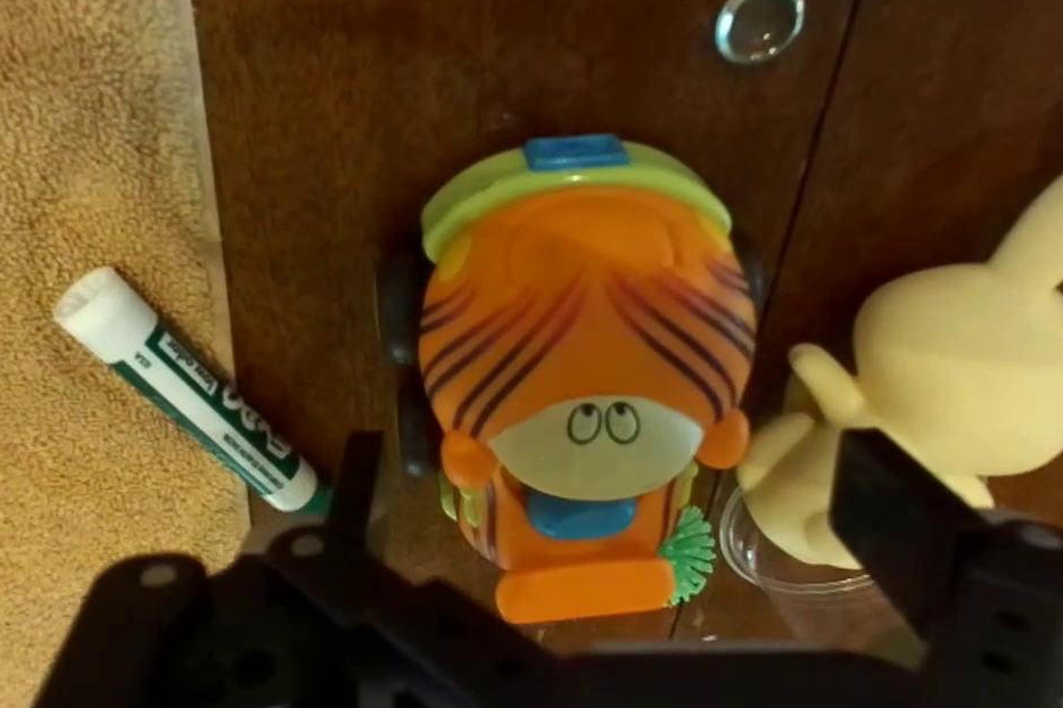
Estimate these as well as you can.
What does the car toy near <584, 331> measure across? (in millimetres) 71 millimetres
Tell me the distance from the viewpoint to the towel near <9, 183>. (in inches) 7.7 inches
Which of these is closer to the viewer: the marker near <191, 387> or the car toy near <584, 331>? the car toy
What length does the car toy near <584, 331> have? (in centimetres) 12.5 centimetres
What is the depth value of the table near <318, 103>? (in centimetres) 18.9 centimetres
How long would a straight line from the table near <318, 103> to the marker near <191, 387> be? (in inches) 3.3 inches
